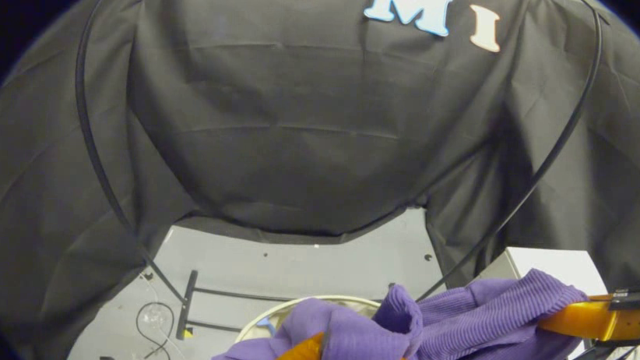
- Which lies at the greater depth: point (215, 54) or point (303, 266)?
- Point (303, 266)
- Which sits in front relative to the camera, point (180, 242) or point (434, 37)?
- Point (434, 37)
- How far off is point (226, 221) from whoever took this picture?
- 121.9 centimeters
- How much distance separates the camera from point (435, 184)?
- 116.7 centimeters
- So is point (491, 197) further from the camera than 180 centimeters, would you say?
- No
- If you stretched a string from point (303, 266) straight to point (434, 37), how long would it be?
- 126.0 centimeters
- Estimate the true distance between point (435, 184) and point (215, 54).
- 118.2 centimeters
